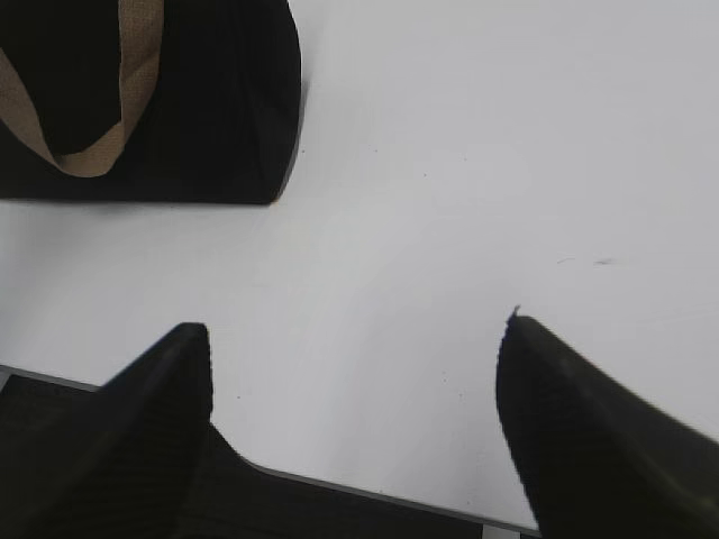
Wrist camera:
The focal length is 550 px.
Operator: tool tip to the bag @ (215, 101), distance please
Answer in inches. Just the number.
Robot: 11.4
